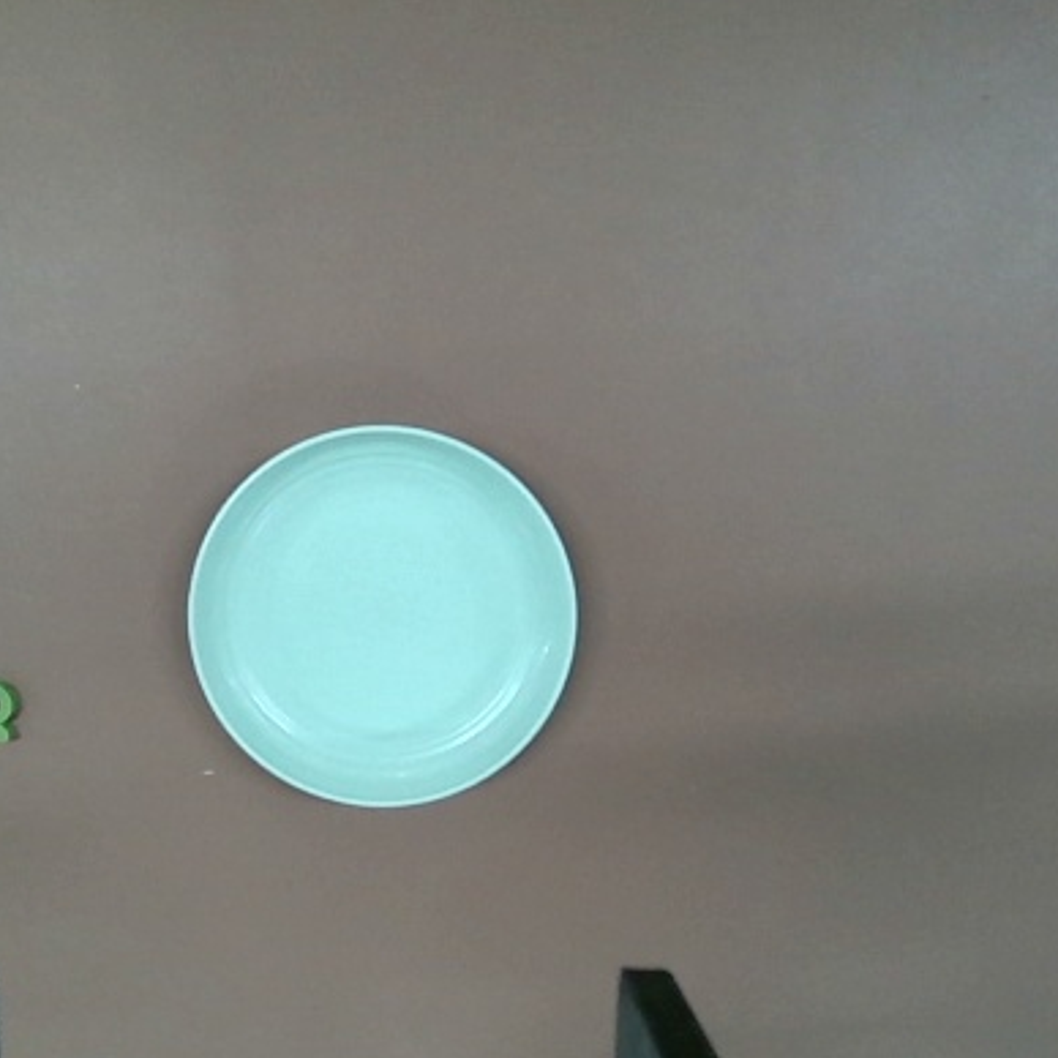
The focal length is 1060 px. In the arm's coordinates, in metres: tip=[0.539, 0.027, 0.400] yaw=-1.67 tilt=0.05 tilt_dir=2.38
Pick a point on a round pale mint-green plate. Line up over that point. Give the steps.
Round pale mint-green plate: at (383, 609)
Where the gripper would land: (383, 600)
Gap right in the image ≈ 0.000 m
Gap up in the image ≈ -0.005 m
Image right, in the arm's axes = (cos(yaw), sin(yaw)) = (cos(-1.67), sin(-1.67)) = (-0.099, -0.995)
Image up, in the arm's axes = (-sin(yaw), cos(yaw)) = (0.995, -0.099)
Move = gap right × image right + gap up × image up = 0.000 × (-0.099, -0.995) + (-0.005) × (0.995, -0.099) = (-0.005, 0.000) m
Goal = tip + move = (0.539, 0.027) + (-0.005, 0.000) = (0.534, 0.027) m
Length of the move = √((-0.005)² + 0.000²) = 0.005 m
Lined up already (within 0.02 m)? 0.005 < 0.02, so yes
